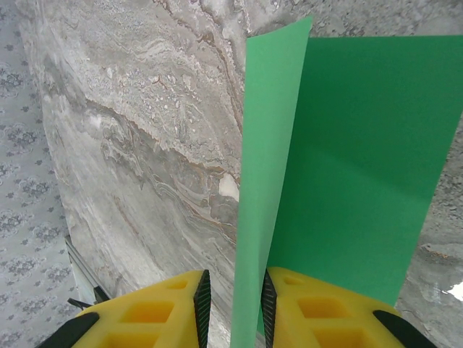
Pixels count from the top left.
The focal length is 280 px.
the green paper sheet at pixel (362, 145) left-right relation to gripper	Right
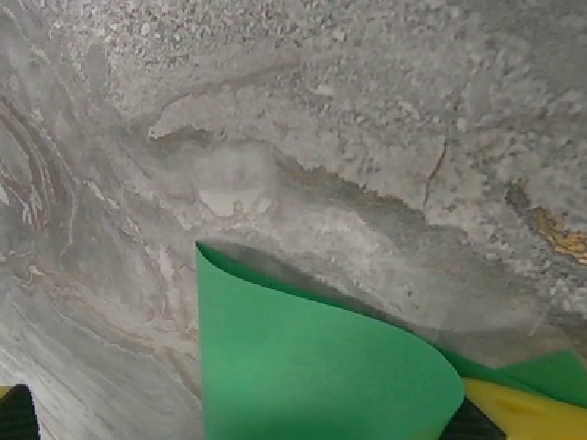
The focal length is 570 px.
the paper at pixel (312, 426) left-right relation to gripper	Right
